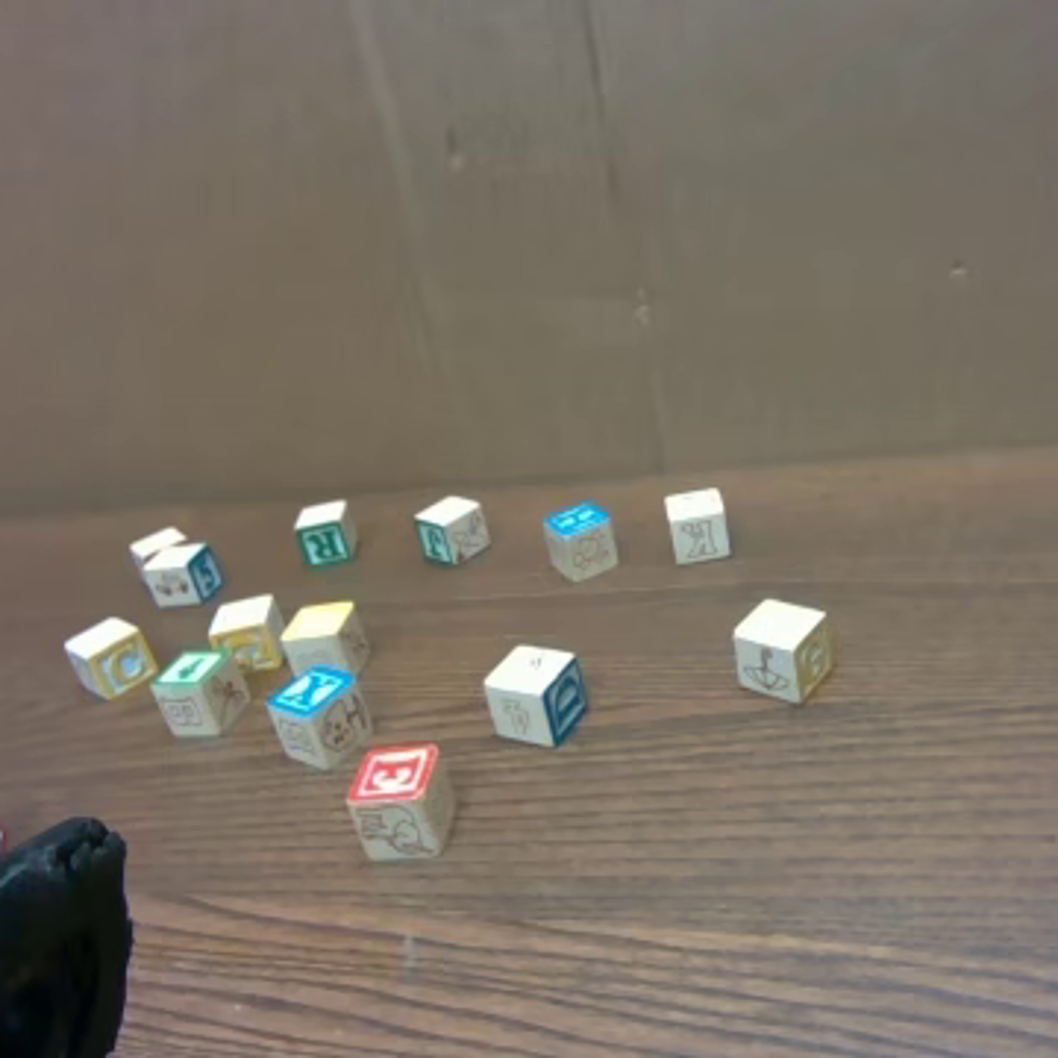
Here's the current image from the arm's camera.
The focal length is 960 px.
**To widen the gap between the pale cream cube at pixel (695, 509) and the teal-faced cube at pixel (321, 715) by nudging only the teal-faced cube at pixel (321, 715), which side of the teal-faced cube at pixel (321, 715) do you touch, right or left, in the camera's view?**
right

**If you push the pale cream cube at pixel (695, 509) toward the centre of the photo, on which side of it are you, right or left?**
right

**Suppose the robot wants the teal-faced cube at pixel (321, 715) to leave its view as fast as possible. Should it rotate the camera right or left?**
right

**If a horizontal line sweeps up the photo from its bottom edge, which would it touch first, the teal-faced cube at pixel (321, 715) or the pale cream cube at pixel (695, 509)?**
the teal-faced cube

